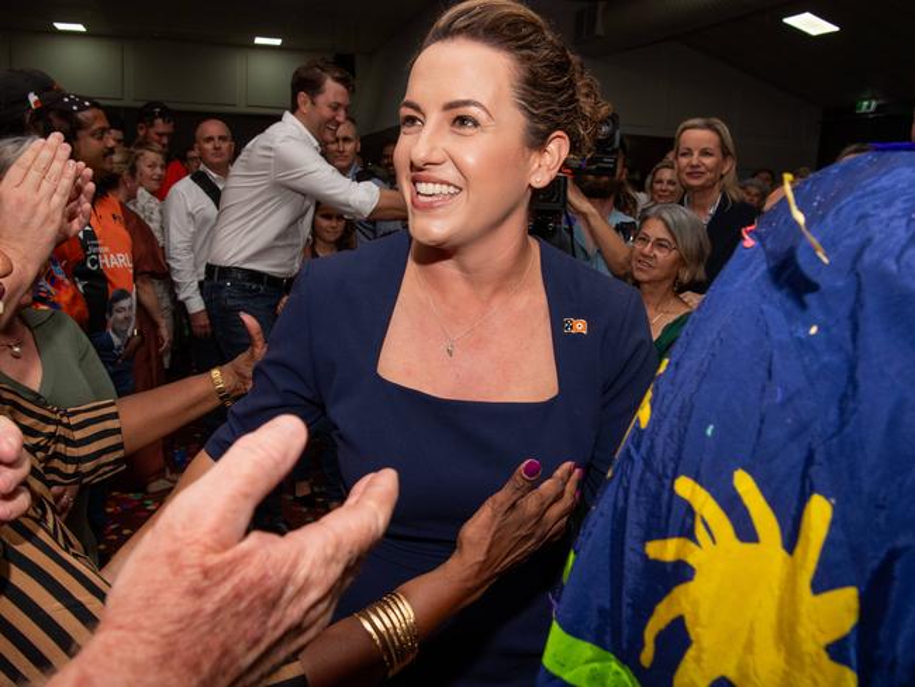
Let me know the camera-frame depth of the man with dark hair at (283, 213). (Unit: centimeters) about 399 cm
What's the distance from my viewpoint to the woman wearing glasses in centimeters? about 358 cm
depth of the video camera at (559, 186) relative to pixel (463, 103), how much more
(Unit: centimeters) about 101 cm
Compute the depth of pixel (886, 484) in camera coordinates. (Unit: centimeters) about 162 cm
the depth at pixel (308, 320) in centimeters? about 221 cm
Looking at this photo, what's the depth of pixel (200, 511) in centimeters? about 159 cm
